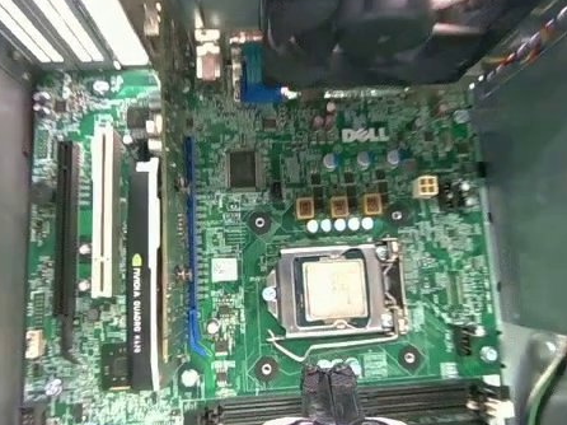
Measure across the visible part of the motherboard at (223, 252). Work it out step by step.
Real size ≈ 24.5 cm
Edges: (29, 278), (484, 219)
Size in the image = √((484 - 29)² + (278 - 219)²) = 459 px
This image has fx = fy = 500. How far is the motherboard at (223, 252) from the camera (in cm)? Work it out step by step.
Distance = focal length · real size / size in the image = 500 · 24.5 / 459 = 26.7 cm
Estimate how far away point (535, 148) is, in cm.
24.2
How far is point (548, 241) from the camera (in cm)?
23.4
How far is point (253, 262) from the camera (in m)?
0.267
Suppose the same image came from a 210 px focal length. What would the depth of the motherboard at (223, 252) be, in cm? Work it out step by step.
Distance = focal length · real size / size in the image = 210 · 24.5 / 459 = 11.2 cm
